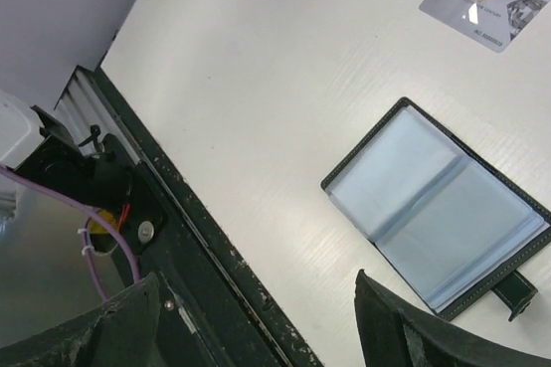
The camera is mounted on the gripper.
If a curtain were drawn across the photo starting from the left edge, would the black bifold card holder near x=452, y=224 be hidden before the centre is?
no

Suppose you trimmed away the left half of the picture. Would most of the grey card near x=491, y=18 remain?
yes

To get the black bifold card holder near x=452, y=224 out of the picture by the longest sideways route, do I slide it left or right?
left

